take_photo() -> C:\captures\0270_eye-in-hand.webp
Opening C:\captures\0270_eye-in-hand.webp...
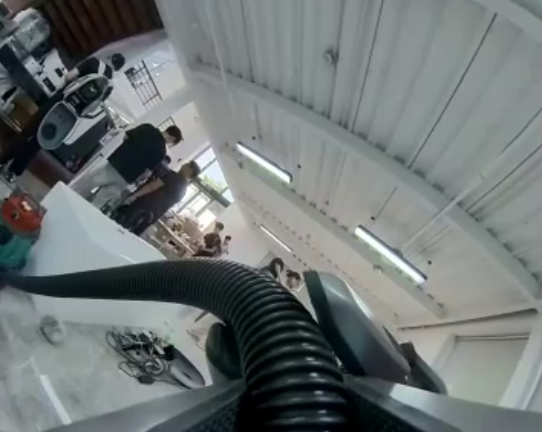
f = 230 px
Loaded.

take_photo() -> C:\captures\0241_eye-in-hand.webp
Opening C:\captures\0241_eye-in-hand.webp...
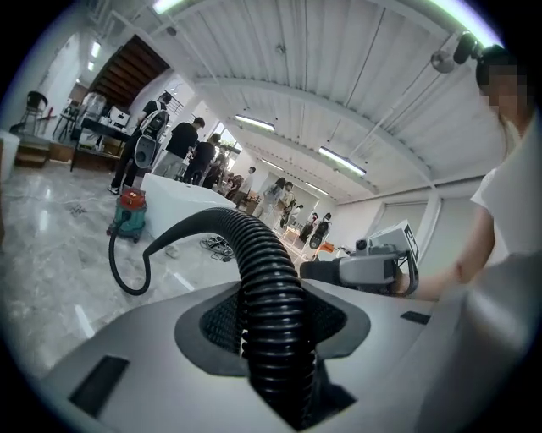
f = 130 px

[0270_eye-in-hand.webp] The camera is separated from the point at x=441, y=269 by 2.6 m.
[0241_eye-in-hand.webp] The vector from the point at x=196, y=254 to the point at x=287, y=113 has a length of 3.2 m.
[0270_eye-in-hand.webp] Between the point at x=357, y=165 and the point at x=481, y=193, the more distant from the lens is the point at x=357, y=165.
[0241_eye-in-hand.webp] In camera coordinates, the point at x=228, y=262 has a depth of 1.6 m.
